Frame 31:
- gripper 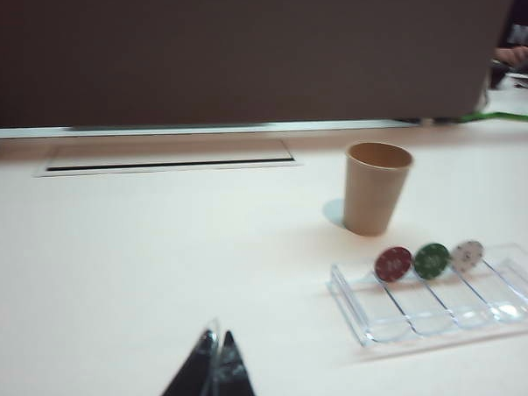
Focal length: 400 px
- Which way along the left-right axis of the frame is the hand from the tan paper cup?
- Left
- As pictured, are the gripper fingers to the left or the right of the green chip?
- Left
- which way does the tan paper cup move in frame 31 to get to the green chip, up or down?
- Down
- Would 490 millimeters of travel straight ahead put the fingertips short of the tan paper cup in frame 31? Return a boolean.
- False
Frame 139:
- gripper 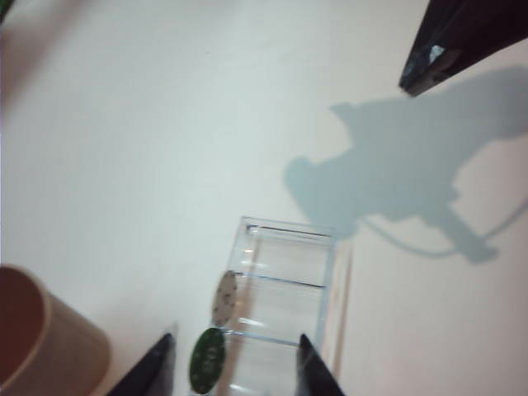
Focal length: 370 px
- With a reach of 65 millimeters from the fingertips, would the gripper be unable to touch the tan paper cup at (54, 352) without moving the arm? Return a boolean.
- True
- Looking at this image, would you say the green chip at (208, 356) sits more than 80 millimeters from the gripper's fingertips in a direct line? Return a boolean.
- True
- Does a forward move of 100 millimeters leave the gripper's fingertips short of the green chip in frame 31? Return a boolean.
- True
